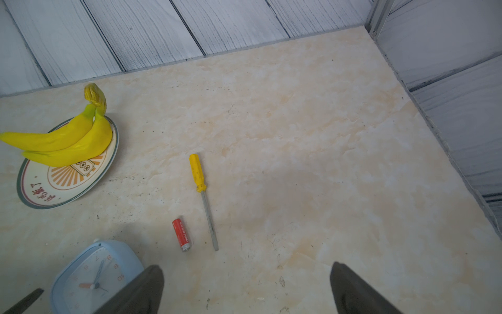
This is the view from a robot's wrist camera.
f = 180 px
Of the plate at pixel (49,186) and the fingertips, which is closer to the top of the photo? the plate at pixel (49,186)
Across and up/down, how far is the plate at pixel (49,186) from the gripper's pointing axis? left by 0.374m, down by 0.090m
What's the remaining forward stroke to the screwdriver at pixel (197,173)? approx. 0.199m
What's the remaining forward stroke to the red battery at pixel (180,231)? approx. 0.133m
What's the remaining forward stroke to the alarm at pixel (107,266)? approx. 0.097m
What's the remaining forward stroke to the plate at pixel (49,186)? approx. 0.212m
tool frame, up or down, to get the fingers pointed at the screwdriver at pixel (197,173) down
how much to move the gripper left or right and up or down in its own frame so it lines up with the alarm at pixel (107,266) left by 0.198m, down by 0.138m
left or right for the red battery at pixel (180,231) left
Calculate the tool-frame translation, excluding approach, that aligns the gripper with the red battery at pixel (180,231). left by 0.104m, down by 0.113m
